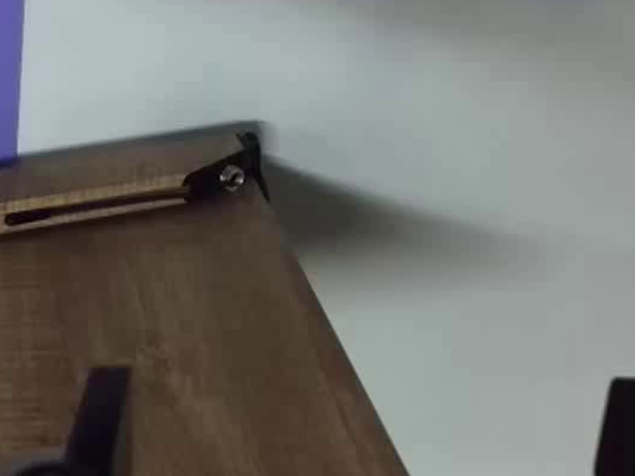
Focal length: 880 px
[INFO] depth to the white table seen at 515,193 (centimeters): 52.2
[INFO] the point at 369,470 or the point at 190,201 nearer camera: point at 369,470
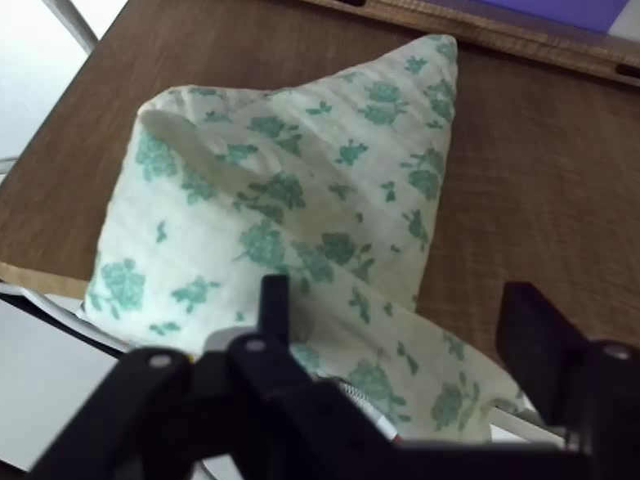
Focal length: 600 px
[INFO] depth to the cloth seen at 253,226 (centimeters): 16.4
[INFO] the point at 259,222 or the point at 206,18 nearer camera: point at 259,222
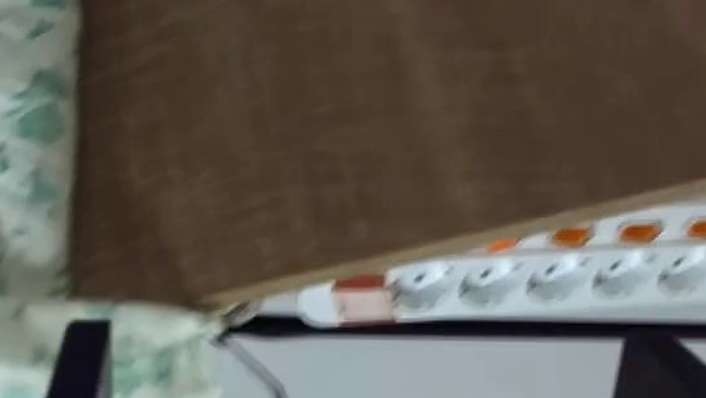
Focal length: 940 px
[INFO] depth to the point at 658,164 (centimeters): 28.5
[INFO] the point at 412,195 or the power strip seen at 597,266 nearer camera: point at 412,195
